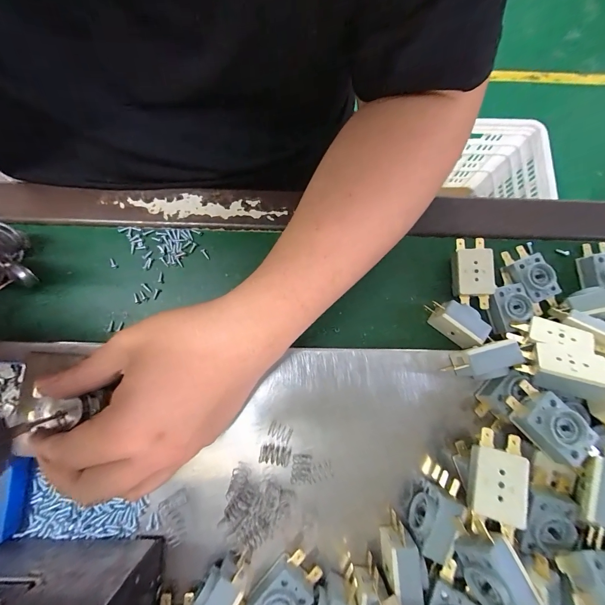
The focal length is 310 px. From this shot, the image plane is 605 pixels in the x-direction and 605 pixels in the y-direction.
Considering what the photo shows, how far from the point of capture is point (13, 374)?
221 millimetres

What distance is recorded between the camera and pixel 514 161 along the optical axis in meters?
0.961

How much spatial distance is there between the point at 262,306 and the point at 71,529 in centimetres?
19.9

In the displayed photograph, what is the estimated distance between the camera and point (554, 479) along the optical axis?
19.7cm

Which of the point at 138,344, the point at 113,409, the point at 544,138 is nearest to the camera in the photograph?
the point at 113,409

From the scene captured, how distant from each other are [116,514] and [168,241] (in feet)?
0.674

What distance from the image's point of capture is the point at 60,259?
0.262m

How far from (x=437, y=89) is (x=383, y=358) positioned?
18.7cm

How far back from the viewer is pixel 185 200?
0.273m

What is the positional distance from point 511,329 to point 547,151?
86.4cm

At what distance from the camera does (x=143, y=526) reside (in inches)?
8.25

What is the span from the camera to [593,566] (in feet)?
0.532

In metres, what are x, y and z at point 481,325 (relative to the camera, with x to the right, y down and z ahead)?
(0.137, 0.018, 0.236)

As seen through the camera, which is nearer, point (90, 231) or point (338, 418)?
point (338, 418)

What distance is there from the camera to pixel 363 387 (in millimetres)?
228

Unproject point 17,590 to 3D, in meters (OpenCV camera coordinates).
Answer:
(-0.147, 0.148, 0.159)

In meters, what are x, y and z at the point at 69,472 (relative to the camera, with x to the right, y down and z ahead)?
(-0.126, 0.092, 0.167)

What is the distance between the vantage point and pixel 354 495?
0.223 meters

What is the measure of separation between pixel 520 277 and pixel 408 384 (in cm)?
13.2

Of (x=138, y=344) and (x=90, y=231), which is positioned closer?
(x=138, y=344)

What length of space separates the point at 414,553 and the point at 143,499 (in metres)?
0.181

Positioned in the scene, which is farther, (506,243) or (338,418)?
(506,243)

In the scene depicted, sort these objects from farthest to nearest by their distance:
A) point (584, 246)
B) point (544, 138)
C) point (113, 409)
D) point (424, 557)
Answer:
point (544, 138) → point (584, 246) → point (424, 557) → point (113, 409)
